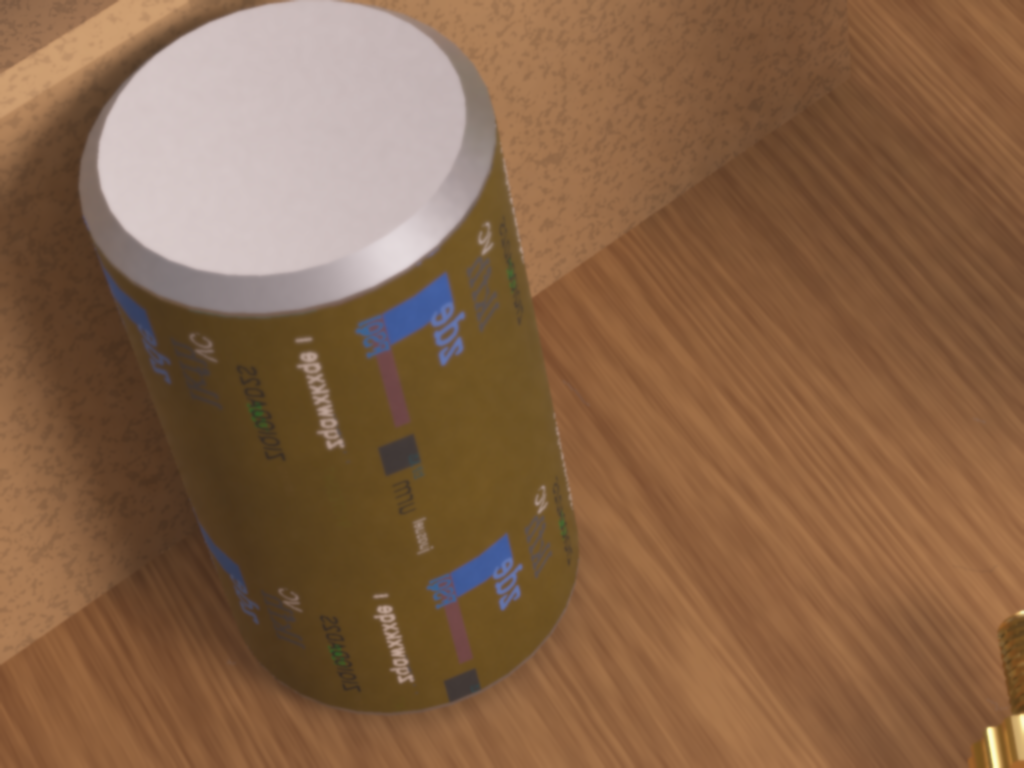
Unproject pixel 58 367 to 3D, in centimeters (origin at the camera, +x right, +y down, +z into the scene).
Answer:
(-7.9, -0.3, 50.0)

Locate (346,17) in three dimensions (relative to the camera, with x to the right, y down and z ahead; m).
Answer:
(-0.026, -0.059, 0.458)

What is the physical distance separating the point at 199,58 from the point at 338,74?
0.02m

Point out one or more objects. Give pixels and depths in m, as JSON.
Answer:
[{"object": "can", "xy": [341, 347], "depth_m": 0.435}]

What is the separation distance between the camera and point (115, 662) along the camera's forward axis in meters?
0.54

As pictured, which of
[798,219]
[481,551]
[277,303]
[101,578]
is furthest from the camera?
[798,219]

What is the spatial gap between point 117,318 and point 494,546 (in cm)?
7.8

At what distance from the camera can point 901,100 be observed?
1.959 feet

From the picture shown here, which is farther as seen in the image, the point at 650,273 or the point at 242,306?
the point at 650,273

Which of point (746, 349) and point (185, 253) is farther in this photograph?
point (746, 349)

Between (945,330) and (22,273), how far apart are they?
0.18 meters

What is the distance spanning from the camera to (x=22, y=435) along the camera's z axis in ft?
1.66

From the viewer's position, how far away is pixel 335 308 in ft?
1.40

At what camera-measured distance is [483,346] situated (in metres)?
0.46

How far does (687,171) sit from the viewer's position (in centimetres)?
58.6

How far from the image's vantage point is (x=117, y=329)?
19.86 inches

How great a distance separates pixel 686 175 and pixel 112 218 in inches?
7.00

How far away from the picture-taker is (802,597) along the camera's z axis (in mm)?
524
